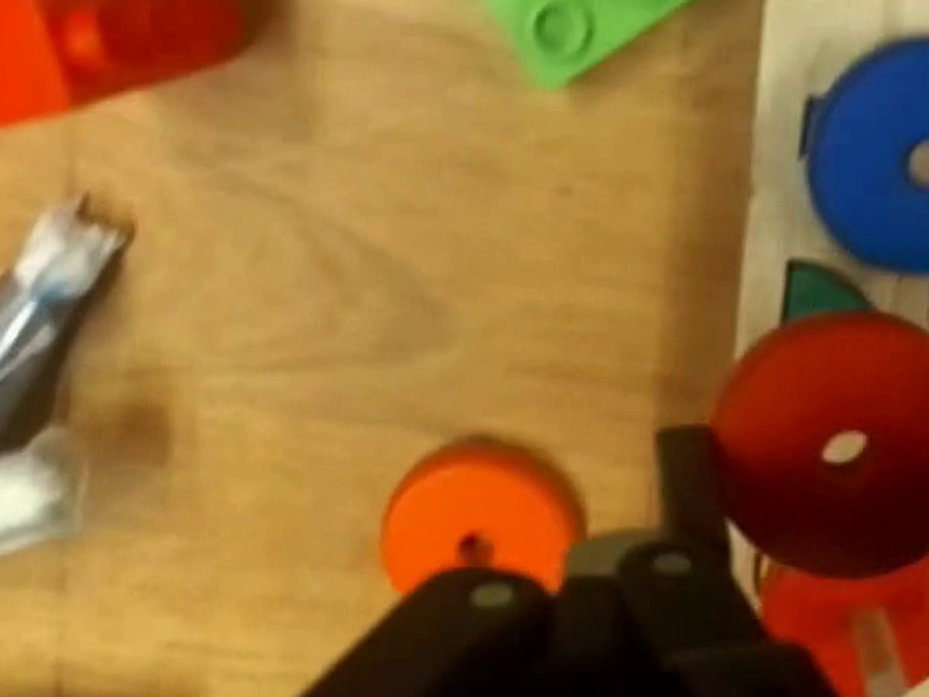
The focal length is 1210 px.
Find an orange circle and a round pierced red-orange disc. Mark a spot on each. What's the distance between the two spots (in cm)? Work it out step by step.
Orange circle: at (482, 512), depth ≈ 23.1 cm
Round pierced red-orange disc: at (848, 418), depth ≈ 15.9 cm
Difference across the image ≈ 6.1 cm
Depth difference = 23.1 - 15.9 = 7.2 cm
Distance = sqrt(difference across the image^2 + depth difference^2) = sqrt(6.1^2 + 7.2^2) = 9.4 cm
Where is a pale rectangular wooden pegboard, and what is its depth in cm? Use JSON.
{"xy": [834, 22], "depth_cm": 20.3}
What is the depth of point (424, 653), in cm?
10.9
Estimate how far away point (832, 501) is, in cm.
16.1
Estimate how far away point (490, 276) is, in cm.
22.4
